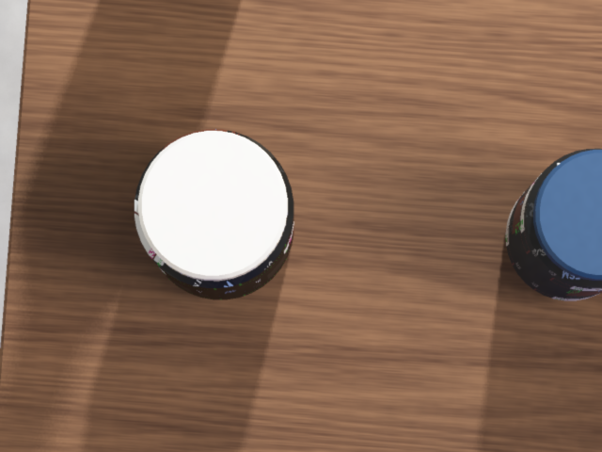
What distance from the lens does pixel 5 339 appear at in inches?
51.61

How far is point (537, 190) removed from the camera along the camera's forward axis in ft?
3.907

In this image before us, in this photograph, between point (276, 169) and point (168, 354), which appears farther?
point (168, 354)

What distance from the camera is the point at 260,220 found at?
118.8 cm

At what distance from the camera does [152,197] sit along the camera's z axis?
46.81 inches

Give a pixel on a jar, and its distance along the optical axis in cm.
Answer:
(215, 214), 118.8 cm

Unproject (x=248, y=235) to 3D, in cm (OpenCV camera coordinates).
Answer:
(-2.7, 0.5, 118.7)

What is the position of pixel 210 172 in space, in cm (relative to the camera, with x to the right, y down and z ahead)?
(-4.8, -2.8, 119.0)

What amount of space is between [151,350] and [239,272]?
0.470ft

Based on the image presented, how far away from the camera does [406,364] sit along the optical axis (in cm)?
131.0

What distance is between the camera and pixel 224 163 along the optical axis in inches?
46.87

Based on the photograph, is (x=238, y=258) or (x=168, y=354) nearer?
(x=238, y=258)

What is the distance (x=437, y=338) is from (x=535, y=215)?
0.160m

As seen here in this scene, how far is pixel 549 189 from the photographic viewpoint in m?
1.174

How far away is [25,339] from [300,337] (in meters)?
0.159

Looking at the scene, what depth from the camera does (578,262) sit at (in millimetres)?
1170

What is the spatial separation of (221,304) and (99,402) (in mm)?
90
